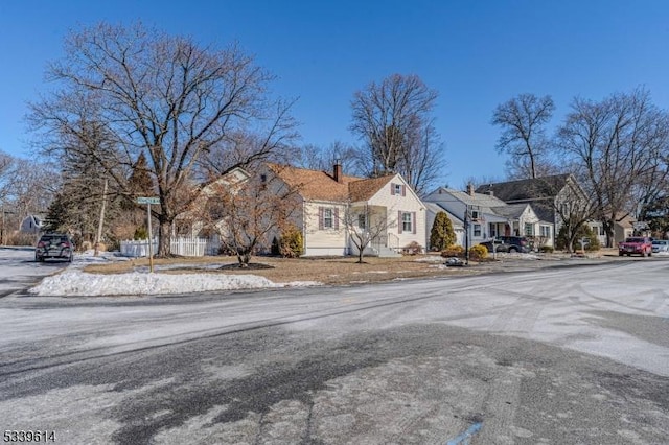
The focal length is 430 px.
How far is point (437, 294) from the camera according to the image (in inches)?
435

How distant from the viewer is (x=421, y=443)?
121 inches

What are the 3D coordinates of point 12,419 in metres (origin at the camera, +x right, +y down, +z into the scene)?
(-2.59, 1.58, 3.46)

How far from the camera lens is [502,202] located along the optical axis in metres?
53.4

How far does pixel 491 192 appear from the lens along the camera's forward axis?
55.3 meters

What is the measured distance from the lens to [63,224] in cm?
4150

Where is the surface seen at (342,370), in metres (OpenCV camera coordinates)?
(0.09, 1.62, 4.73)

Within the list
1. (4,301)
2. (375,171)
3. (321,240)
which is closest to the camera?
(4,301)

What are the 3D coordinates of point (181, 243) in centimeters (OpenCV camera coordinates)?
(-1003, 140, 2830)

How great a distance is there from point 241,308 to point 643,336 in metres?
7.00

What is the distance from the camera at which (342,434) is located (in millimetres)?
3209

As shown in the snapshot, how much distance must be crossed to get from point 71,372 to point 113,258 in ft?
84.1

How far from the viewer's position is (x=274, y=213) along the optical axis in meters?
18.6

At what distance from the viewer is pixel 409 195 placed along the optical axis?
1309 inches

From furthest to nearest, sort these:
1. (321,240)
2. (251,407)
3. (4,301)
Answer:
(321,240)
(4,301)
(251,407)

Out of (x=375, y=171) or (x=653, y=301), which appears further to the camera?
(x=375, y=171)

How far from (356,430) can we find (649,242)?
44.6 m

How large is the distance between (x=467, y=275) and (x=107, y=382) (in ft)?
50.8

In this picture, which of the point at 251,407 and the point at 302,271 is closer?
the point at 251,407

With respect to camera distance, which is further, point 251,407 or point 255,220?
point 255,220

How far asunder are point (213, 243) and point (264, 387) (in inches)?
1045

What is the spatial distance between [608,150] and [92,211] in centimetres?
5468

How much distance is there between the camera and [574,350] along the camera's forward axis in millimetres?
5637
